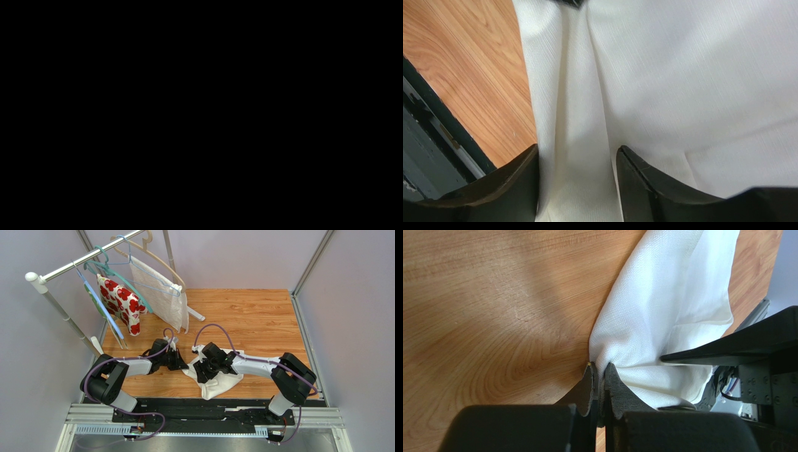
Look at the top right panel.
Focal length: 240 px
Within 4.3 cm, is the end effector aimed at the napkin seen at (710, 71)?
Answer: no
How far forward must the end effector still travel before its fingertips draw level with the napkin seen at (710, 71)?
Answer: Around 15 mm to go.
